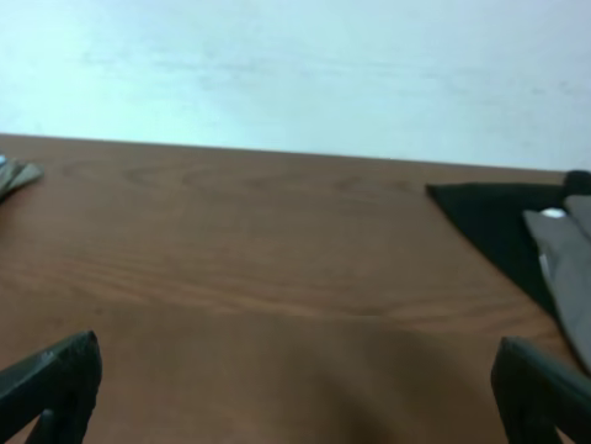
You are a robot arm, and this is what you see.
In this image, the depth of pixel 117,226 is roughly 53 cm.
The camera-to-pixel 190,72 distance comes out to 63 cm.
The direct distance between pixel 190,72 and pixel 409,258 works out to 44 cm.
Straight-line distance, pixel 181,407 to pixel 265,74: 48 cm.
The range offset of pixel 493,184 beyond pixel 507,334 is 21 cm.
